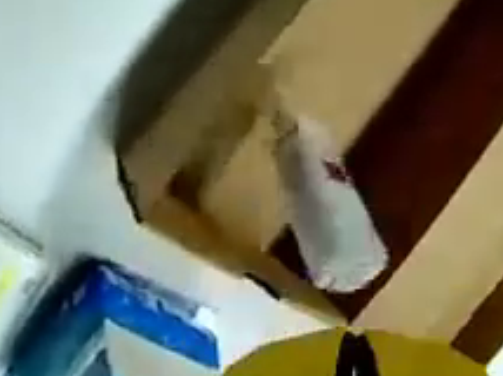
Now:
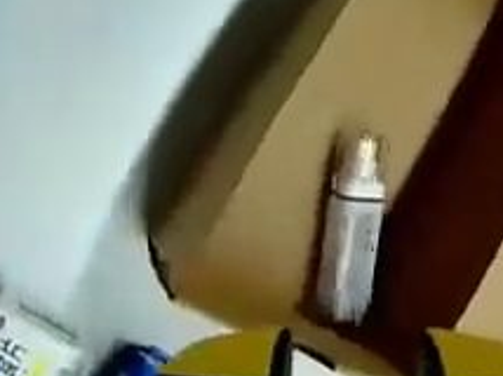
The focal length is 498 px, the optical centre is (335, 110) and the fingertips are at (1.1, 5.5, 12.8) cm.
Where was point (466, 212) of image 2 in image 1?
[418, 167]
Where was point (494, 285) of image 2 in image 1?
[433, 243]
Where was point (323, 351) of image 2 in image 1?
[270, 281]
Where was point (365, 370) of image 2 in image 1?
[308, 303]
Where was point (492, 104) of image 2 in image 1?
[459, 68]
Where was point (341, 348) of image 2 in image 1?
[288, 281]
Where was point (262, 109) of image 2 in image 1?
[242, 50]
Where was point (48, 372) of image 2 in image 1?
[14, 281]
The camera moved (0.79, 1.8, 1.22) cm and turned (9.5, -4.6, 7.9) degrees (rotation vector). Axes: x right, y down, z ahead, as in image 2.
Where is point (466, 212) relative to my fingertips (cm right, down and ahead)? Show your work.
In image 1: (418, 167)
Lens distortion: too large to triangulate
Estimated depth ≈ 30.6 cm
Right of the camera ≈ 8.4 cm
Down from the camera ≈ 6.6 cm
Offset = (right, down, depth) - fingertips = (8.4, 6.6, 30.6) - (1.1, 5.5, 12.8) = (7.3, 1.1, 17.8) cm
If I closed now, would that point be between the fingertips? no
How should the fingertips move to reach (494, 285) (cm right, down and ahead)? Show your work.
In image 1: (433, 243)
Lens distortion: too large to triangulate
Estimated depth ≈ 27.5 cm
Right of the camera ≈ 9.6 cm
Down from the camera ≈ 10.5 cm
Offset = (right, down, depth) - fingertips = (9.6, 10.5, 27.5) - (1.1, 5.5, 12.8) = (8.5, 5.0, 14.7) cm
If I closed now, would that point be between the fingertips? no
